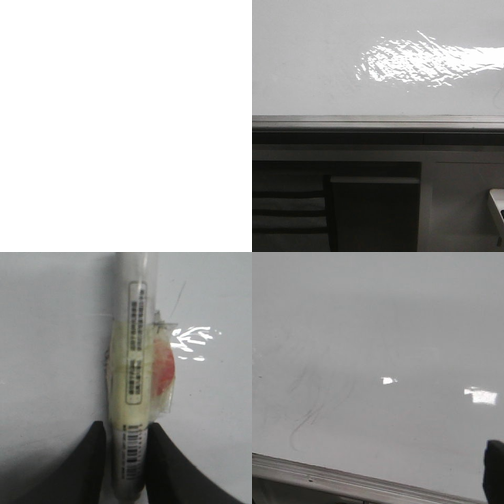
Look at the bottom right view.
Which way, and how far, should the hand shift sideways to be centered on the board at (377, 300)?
Right by 1.7 cm
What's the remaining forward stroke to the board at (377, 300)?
About 17.2 cm
